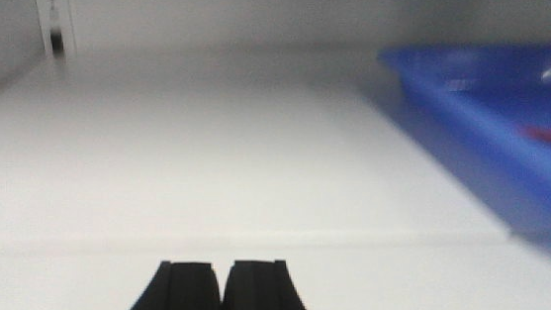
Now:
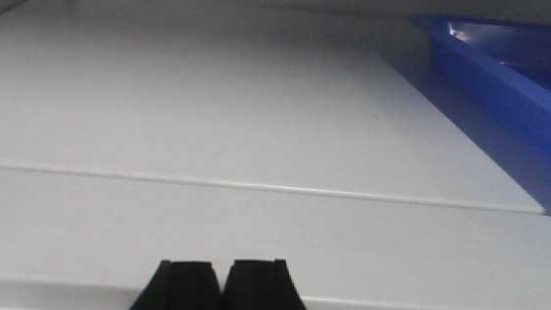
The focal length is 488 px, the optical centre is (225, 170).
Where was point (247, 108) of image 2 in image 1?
[231, 160]
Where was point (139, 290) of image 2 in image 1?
out of view
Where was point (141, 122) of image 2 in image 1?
[133, 186]
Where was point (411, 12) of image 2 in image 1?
[384, 42]
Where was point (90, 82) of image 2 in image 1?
[83, 151]
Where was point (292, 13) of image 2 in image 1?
[271, 56]
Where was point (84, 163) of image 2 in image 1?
[81, 235]
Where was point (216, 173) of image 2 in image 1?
[204, 230]
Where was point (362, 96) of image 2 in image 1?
[340, 135]
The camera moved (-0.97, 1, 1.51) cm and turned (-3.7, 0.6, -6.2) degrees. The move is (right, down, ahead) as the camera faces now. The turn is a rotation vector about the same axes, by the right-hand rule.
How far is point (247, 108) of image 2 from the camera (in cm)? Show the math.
In image 1: (231, 160)
Lens distortion: small
Without the rotation = (231, 160) rotated by (3.7, -0.6, 6.2) degrees = (229, 129)
Disparity in y = 129 - 108 = 21 px
Pixels from centre = 129 - 170 = -41 px
Depth = (focal length · move down - pixels from centre · move ahead) / disparity = (488 · 1 - (-41) · 1.51) / 21 = (488 - (-61.91)) / 21 = 549.91 / 21 = 26.2 cm
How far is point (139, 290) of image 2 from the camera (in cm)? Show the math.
In image 1: out of view, so can't triangulate
Estimated depth ≈ 14.3 cm
